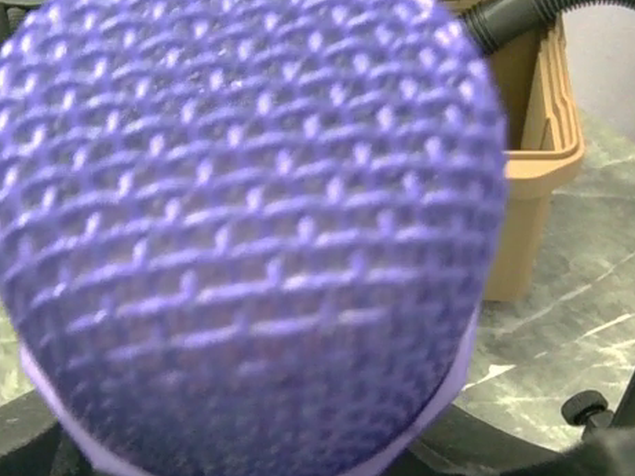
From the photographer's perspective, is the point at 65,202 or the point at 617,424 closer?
the point at 65,202

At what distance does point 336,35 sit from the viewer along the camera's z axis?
0.064 m

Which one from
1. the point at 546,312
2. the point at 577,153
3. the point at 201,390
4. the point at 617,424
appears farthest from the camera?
the point at 546,312

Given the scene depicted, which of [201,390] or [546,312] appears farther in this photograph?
[546,312]

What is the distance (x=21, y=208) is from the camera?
5.9 centimetres

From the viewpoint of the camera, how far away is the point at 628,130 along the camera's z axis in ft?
2.215

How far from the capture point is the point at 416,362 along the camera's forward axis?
6.5 centimetres

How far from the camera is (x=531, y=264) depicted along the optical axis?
19.52 inches

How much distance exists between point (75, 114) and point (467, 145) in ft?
0.133

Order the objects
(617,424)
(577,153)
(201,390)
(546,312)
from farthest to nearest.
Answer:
(546,312)
(577,153)
(617,424)
(201,390)

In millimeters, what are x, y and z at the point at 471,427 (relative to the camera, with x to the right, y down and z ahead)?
(21, 26, 83)

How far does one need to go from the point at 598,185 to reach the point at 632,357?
211 millimetres

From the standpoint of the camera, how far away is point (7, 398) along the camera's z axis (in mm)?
533

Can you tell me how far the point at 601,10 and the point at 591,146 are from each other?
141mm

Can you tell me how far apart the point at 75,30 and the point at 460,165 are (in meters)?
0.043

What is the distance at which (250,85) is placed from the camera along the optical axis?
2.42 inches

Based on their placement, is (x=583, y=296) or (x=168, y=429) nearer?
(x=168, y=429)

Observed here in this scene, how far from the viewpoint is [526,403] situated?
47.3 cm

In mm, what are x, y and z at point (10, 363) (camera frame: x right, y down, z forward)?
(-304, 125, 562)

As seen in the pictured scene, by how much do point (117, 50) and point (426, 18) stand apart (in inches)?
1.30

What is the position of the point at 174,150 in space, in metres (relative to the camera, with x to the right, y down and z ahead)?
(-0.015, -0.009, 0.060)

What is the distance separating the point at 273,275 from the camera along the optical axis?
5.8cm

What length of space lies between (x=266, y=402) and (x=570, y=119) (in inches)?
16.75
